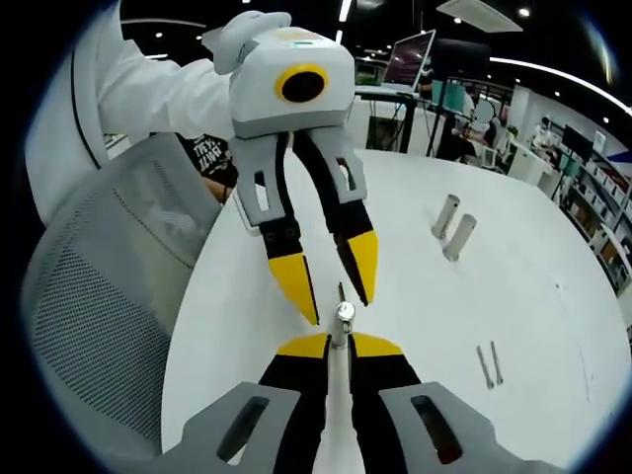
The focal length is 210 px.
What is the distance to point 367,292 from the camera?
131 millimetres

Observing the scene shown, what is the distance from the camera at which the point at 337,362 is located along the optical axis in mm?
159

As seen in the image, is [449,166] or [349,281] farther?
[449,166]

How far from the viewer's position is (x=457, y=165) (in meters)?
0.531

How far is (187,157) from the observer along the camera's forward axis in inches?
9.93

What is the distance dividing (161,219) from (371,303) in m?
0.293

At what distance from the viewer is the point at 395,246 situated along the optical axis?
0.265 metres

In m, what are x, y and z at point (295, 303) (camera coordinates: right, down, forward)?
(-0.020, 0.036, 0.118)

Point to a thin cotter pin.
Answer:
(341, 293)

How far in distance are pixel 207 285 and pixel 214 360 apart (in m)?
0.090

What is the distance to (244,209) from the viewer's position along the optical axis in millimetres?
116

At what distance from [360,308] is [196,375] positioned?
0.176m

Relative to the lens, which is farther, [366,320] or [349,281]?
[349,281]

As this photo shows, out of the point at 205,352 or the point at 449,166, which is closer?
the point at 205,352

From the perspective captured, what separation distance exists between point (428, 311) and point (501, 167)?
11.759 ft

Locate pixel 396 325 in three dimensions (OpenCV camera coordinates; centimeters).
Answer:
(6.5, 8.1, 18.6)

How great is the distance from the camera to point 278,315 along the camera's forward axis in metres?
0.190

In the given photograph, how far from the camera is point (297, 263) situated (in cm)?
11.9
